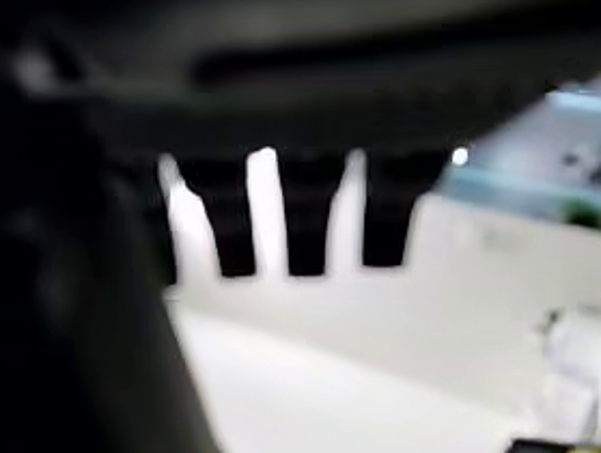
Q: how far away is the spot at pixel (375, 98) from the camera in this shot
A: Approx. 68 mm
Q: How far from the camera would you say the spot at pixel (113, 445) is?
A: Approx. 67 mm
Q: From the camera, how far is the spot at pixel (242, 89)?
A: Approx. 62 mm
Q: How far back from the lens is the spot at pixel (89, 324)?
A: Approx. 64 mm
